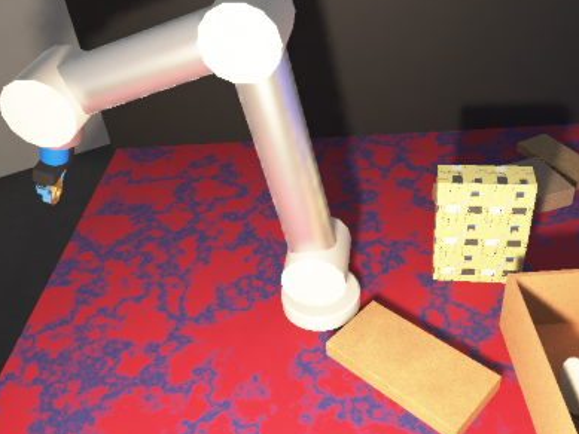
The z-distance from the camera to the box at (414, 369) is 94.4 centimetres.
The range from the camera to pixel (177, 248) is 127.9 centimetres.
The distance from the camera to pixel (335, 226) is 104.8 centimetres.
The estimated distance from pixel (112, 100) to pixel (392, 223) is 64.2 centimetres.
The straight-line distance between pixel (276, 31) and the box at (414, 369) is 54.6 centimetres.
